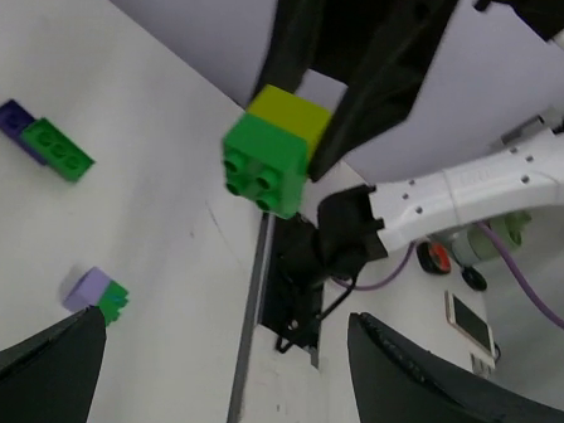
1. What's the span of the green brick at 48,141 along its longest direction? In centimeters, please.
6 centimeters
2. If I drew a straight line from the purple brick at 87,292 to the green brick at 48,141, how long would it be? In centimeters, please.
15 centimeters
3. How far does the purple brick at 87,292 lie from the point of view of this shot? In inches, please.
16 inches
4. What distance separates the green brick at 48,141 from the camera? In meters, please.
0.46 meters
